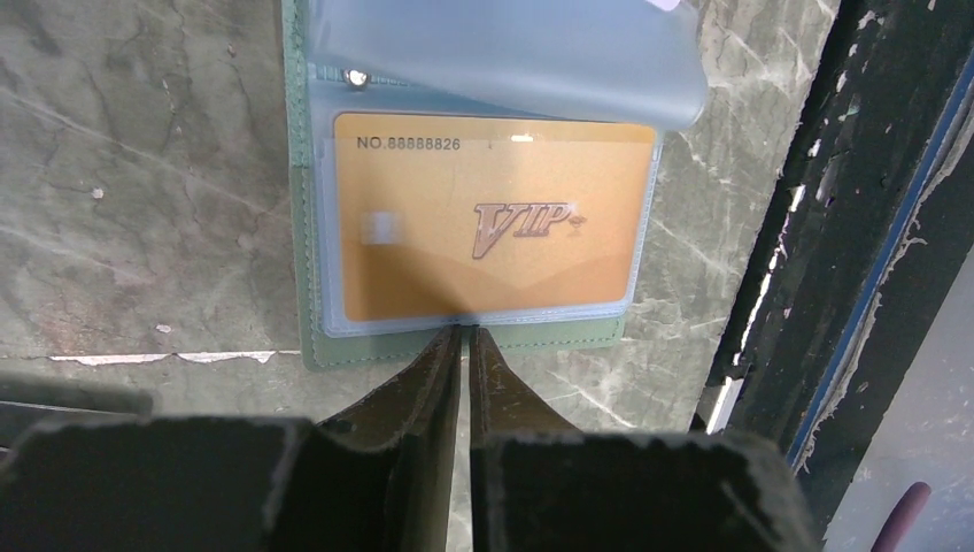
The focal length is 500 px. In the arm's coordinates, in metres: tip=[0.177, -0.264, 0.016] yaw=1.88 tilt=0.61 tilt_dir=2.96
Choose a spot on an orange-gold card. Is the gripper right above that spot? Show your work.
Orange-gold card: at (492, 206)
Going straight down, the gripper lands at: (458, 326)
Gap right in the picture ≈ 0.006 m
Gap up in the picture ≈ 0.040 m
Picture right, in the arm's axes = (cos(yaw), sin(yaw)) = (cos(1.88), sin(1.88)) = (-0.304, 0.953)
Picture up, in the arm's axes = (-sin(yaw), cos(yaw)) = (-0.953, -0.304)
Move = gap right * picture right + gap up * picture up = 0.006 * (-0.304, 0.953) + 0.040 * (-0.953, -0.304) = (-0.040, -0.006) m
Goal = tip + move = (0.177, -0.264) + (-0.040, -0.006) = (0.137, -0.270) m
Length of the move = sqrt((-0.040)^2 + (-0.006)^2) = 0.040 m
Lined up (within 0.02 m)? 0.040 >= 0.02, so no
